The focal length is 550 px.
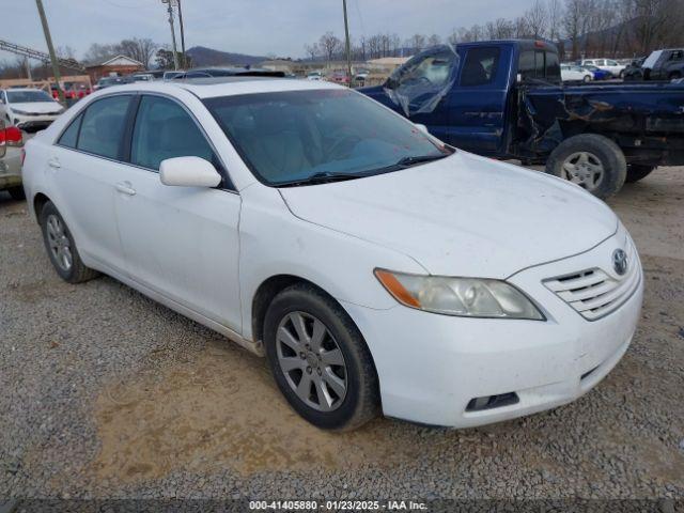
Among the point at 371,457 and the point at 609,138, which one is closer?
the point at 371,457

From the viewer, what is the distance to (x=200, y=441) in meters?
2.62

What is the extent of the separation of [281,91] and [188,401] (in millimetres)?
1922

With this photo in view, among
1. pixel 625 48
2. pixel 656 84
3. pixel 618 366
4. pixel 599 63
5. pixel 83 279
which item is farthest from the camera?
pixel 625 48

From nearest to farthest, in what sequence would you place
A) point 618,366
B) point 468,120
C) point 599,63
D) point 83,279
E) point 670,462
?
1. point 670,462
2. point 618,366
3. point 83,279
4. point 468,120
5. point 599,63

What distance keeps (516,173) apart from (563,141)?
365 cm

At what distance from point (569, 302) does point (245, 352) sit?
1.98 metres

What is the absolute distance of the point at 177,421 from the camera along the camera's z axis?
2.77m

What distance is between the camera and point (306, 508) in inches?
87.3

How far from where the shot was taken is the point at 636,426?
258cm

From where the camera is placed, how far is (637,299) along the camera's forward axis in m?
2.57

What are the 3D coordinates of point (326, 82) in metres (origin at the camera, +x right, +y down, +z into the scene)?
(-0.11, -1.25, 3.98)

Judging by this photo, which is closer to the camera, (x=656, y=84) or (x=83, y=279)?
(x=83, y=279)

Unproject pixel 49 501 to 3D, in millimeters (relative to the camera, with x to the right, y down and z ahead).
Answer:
(-1211, 1016, 2295)

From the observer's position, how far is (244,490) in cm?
232

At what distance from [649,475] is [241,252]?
2.03 meters

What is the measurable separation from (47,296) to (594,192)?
564 centimetres

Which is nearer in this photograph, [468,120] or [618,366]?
[618,366]

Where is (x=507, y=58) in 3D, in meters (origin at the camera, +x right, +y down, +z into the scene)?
(2.09, -2.51, 7.01)

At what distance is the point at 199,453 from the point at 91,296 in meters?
2.33

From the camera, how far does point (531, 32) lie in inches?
2707

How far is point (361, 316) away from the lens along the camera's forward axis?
2.23m

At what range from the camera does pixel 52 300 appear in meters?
4.33
